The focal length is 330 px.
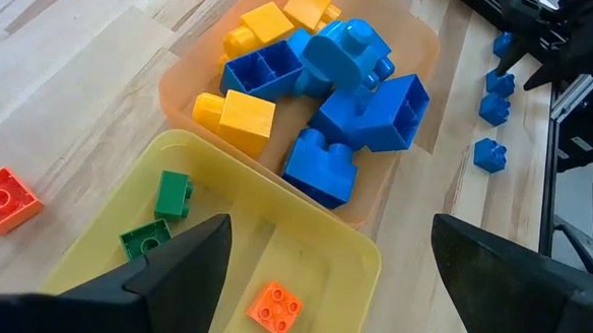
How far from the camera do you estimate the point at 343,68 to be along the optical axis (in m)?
0.310

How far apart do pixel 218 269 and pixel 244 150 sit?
0.574ft

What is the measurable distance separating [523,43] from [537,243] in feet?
0.810

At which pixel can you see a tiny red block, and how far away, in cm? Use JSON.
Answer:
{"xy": [4, 199], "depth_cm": 21.8}

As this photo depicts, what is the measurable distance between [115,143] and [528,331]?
291 millimetres

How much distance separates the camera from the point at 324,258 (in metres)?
0.298

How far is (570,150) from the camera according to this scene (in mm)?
646

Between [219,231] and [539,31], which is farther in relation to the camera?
[539,31]

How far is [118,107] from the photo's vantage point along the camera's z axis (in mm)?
284

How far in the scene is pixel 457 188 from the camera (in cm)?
38.6

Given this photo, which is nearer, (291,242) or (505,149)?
(291,242)

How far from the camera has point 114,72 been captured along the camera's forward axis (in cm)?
29.2

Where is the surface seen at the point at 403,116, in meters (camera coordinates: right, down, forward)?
(0.093, -0.043, 0.283)

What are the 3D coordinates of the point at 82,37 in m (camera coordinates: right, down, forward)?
(-0.187, -0.113, 0.293)

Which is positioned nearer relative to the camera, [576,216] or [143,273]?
[143,273]

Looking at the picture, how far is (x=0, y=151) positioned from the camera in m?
0.244

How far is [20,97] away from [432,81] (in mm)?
436

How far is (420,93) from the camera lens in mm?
286
